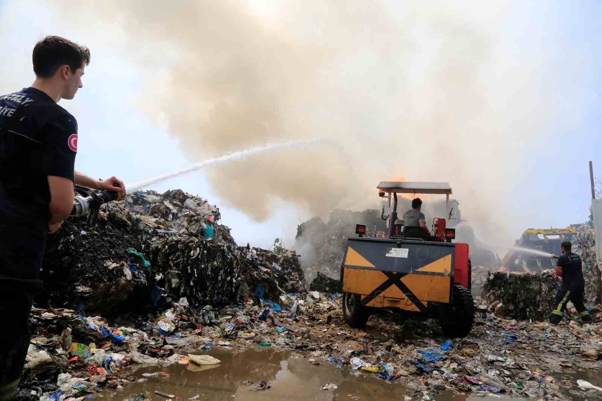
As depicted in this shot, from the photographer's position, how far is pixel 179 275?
6.01 m

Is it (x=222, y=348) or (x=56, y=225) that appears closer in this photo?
(x=56, y=225)

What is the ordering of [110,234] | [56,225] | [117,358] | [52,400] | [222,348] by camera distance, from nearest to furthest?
[56,225], [52,400], [117,358], [222,348], [110,234]

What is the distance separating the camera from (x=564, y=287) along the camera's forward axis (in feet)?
25.5

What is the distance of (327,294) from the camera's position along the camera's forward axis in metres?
9.76

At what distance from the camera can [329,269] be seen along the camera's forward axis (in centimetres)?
1928

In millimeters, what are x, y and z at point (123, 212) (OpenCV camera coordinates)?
(-3233, 216, 7191)

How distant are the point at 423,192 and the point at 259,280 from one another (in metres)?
3.61

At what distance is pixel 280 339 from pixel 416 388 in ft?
6.88

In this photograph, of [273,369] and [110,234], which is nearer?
[273,369]

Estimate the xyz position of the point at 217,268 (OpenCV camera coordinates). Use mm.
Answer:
(-1347, 1097, 6363)

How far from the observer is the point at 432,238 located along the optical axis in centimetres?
643

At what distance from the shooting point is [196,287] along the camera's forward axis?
6059mm

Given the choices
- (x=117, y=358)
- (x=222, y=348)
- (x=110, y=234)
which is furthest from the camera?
(x=110, y=234)

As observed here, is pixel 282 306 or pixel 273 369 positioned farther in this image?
pixel 282 306

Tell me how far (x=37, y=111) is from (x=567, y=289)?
9038mm

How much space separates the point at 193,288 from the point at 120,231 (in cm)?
141

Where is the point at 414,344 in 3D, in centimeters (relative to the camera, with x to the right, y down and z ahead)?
(151, 192, 527)

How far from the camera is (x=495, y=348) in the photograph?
528 cm

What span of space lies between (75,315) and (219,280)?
2.49 metres

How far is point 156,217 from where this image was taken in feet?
30.2

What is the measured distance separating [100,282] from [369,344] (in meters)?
3.46

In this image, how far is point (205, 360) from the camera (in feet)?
13.1
